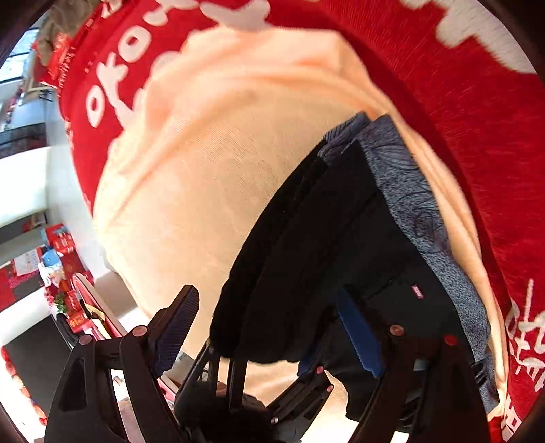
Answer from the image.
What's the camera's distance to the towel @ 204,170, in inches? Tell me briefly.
The distance between the lens and the towel @ 204,170 is 7.0 in.
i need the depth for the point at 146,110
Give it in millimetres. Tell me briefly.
The z-distance from the camera to the point at 146,110 is 157 mm.
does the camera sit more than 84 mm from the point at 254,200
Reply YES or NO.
YES
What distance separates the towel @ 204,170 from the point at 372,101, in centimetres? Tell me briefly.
The actual distance between the towel @ 204,170 and the point at 372,101 is close to 15.0 cm.
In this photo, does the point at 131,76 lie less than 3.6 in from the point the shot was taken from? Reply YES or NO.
NO
